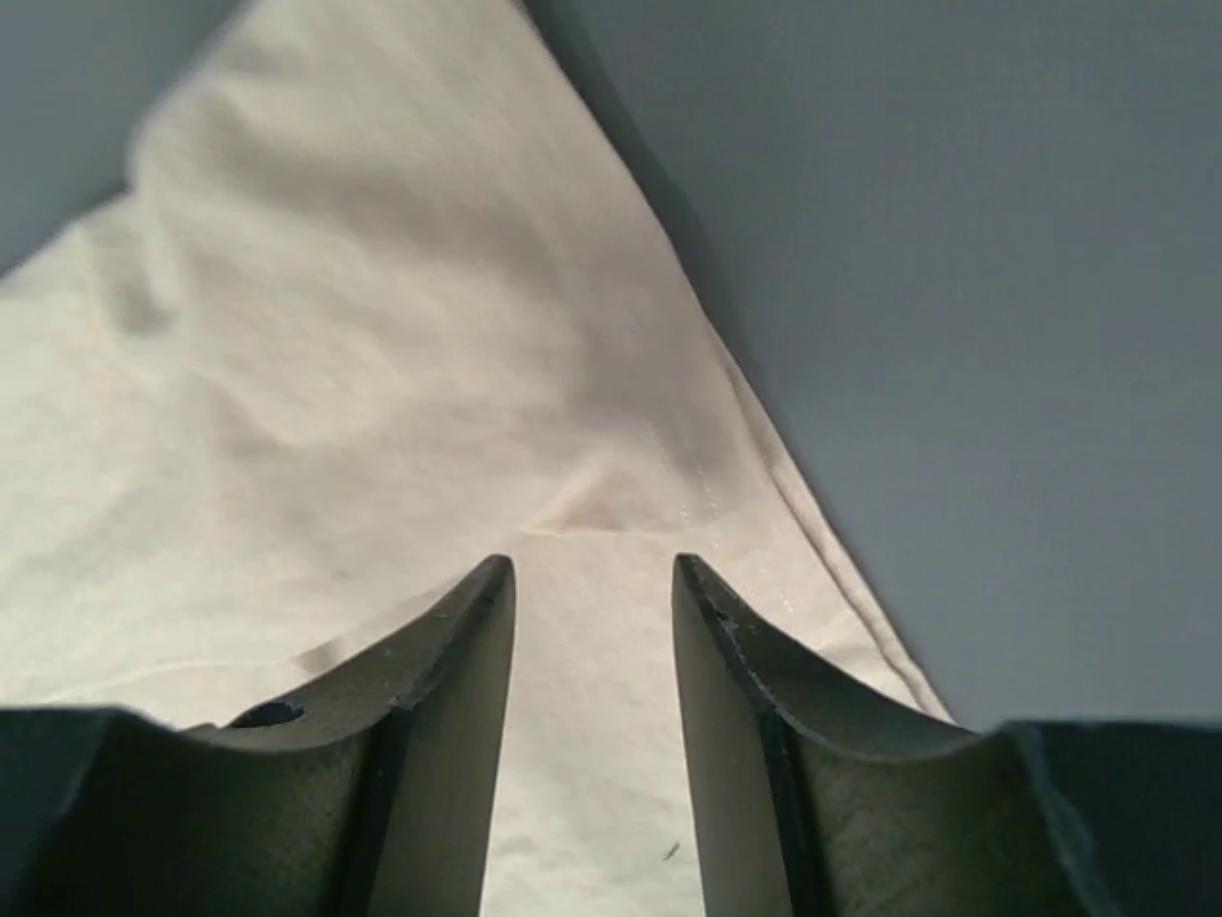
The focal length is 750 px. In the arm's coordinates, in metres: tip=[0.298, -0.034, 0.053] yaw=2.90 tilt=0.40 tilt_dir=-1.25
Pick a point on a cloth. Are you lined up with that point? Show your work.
Cloth: at (379, 335)
Going straight down, the gripper lands at: (630, 468)
Gap right in the picture: about -0.057 m
Gap up in the picture: about 0.032 m
Picture right, in the arm's axes = (cos(yaw), sin(yaw)) = (cos(2.90), sin(2.90)) = (-0.971, 0.239)
Picture up, in the arm's axes = (-sin(yaw), cos(yaw)) = (-0.239, -0.971)
Move = gap right * picture right + gap up * picture up = -0.057 * (-0.971, 0.239) + 0.032 * (-0.239, -0.971) = (0.048, -0.045) m
New position = tip + move = (0.298, -0.034) + (0.048, -0.045) = (0.346, -0.079) m
Length of the move = sqrt(0.048^2 + (-0.045)^2) = 0.066 m
Lined up (within 0.02 m)? 0.066 >= 0.02, so no
